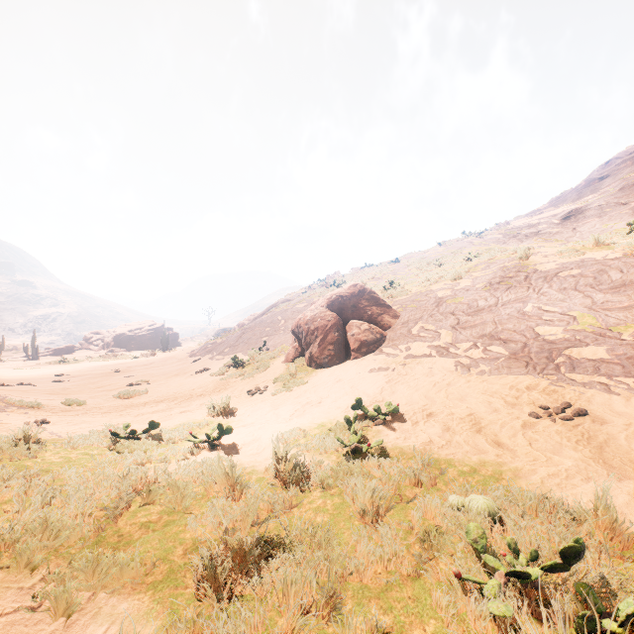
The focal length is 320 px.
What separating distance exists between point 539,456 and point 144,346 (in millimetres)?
57229

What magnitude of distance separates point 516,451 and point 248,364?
1038 cm

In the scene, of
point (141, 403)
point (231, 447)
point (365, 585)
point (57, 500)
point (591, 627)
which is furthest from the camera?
point (141, 403)

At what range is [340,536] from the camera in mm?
2586

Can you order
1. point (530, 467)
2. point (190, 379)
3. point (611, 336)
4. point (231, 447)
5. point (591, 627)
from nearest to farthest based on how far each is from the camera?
point (591, 627), point (530, 467), point (231, 447), point (611, 336), point (190, 379)

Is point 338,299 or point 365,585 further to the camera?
point 338,299

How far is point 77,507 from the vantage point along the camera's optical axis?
2.97 metres

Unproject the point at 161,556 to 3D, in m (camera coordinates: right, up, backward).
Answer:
(-1.25, -1.93, -2.56)

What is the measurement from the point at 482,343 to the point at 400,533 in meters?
6.25

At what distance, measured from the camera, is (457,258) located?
17.5 m

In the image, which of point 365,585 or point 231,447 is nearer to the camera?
point 365,585

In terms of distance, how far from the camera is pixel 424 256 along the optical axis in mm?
20297

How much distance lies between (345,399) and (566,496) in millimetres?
4344

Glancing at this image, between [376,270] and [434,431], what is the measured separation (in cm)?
1677

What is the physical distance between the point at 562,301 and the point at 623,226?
39.9 ft

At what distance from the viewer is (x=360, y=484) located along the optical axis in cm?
312

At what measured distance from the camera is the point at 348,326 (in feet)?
34.8

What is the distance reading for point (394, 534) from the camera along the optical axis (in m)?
2.74

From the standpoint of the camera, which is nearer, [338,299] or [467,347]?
[467,347]

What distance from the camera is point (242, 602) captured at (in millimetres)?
2131

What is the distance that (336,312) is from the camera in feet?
36.7

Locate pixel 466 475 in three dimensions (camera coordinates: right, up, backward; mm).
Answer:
(1736, -1840, -3691)

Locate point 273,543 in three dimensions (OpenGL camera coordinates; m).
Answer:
(-0.36, -1.87, -2.62)
